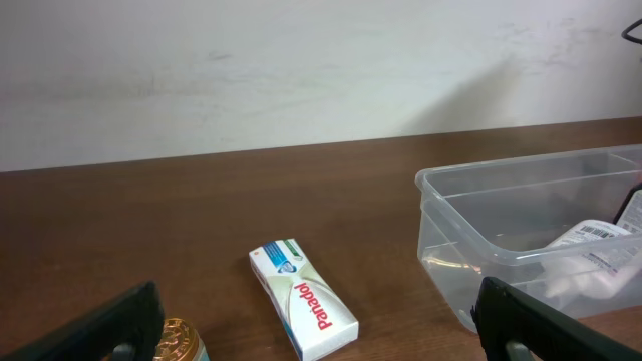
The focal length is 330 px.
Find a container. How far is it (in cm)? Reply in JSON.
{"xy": [503, 205], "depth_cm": 36.1}
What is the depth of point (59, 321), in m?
0.297
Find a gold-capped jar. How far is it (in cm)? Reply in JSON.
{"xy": [182, 347], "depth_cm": 21.4}
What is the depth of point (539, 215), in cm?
38.4
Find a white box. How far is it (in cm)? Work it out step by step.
Pixel: (319, 321)
Endpoints: (276, 309), (326, 283)
Size in the image = √((326 - 276)² + (309 - 283)²) = 56 px
True size ≈ 4.8 cm
Distance = focal length · true size / size in the image = 330 · 4.8 / 56 = 28.3 cm
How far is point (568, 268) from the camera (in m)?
0.235
